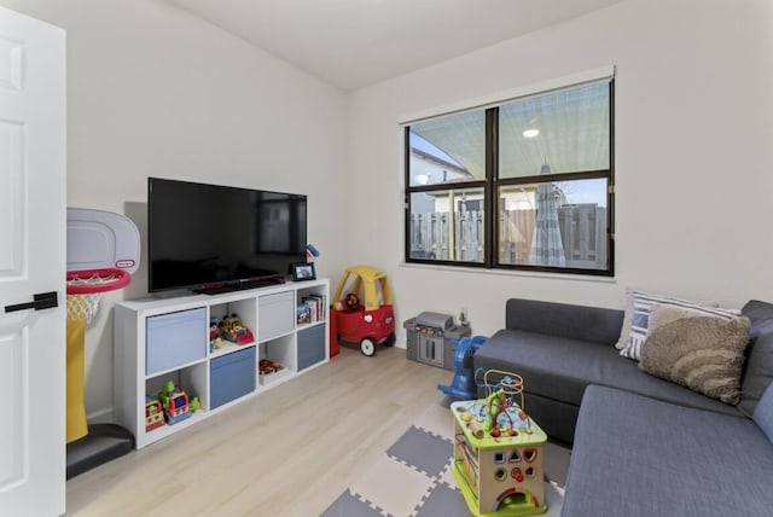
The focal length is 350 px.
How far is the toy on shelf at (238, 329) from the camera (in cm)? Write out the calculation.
Opposite edges: (220, 333), (252, 333)
Physical size ≈ 23.4 cm
Size in the image = 252 - 220 = 32 px
Depth = focal length × physical size / size in the image = 350 × 23.4 / 32 = 255.9 cm
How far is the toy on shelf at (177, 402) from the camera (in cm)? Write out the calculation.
Opposite edges: (168, 381), (181, 421)
Physical size ≈ 25.4 cm
Size in the image = √((181 - 168)² + (421 - 381)²) = 42 px
Depth = focal length × physical size / size in the image = 350 × 25.4 / 42 = 211.7 cm
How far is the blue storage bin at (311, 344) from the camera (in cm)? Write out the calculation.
Opposite edges: (324, 323), (297, 370)
Physical size ≈ 47.0 cm
Size in the image = √((324 - 297)² + (370 - 323)²) = 54 px
Depth = focal length × physical size / size in the image = 350 × 47.0 / 54 = 304.6 cm
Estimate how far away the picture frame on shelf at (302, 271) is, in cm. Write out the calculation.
Opposite edges: (292, 271), (315, 271)
Physical size ≈ 20.5 cm
Size in the image = 315 - 292 = 23 px
Depth = focal length × physical size / size in the image = 350 × 20.5 / 23 = 312.0 cm
